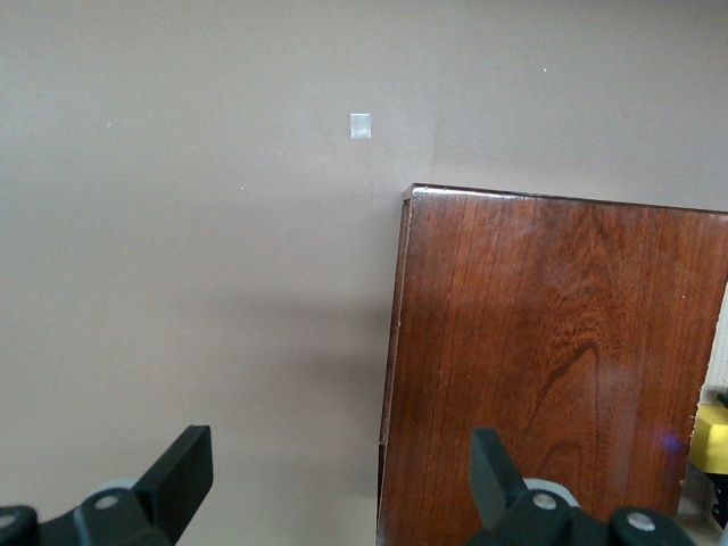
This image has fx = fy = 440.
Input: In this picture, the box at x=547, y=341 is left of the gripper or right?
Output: Right
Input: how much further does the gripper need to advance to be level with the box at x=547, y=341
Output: Around 7.6 in
